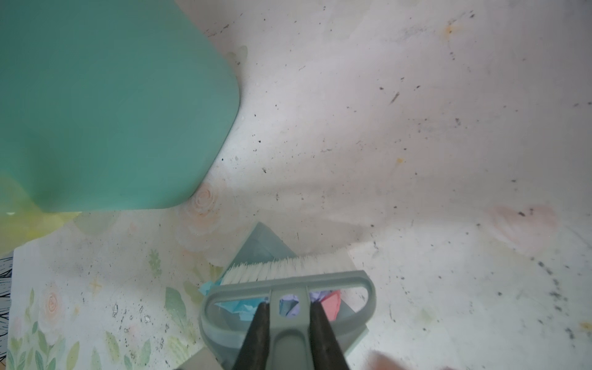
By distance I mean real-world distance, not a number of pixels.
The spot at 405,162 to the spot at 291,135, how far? about 10.6 cm
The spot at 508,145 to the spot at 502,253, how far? about 7.1 cm
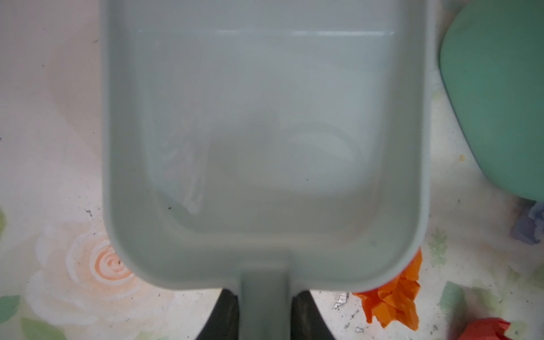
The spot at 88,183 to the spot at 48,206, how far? about 2.9 cm
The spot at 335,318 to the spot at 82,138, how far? about 24.0 cm
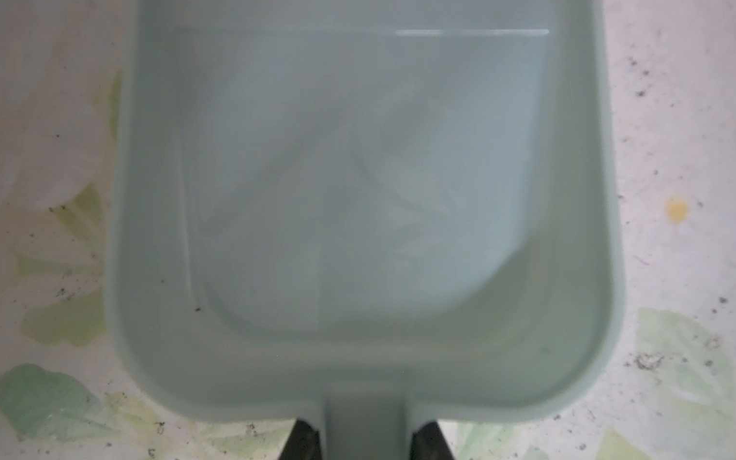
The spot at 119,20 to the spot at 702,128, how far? about 19.8 cm
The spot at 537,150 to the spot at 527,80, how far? about 2.2 cm
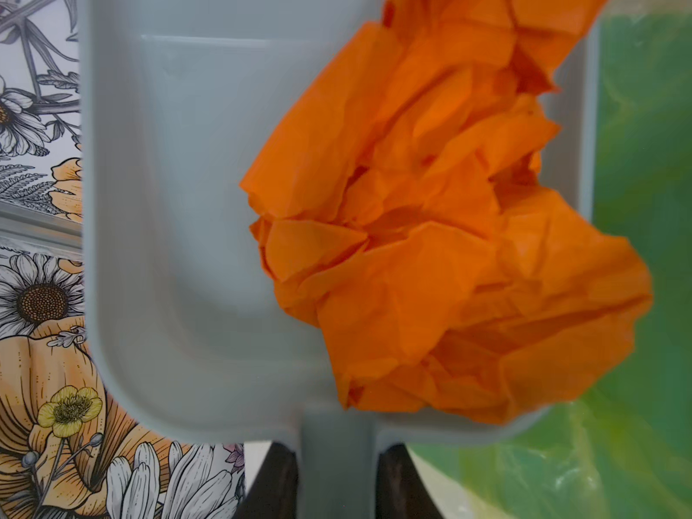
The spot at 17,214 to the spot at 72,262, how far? about 8.8 cm
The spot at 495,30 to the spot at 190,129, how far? about 8.2 cm
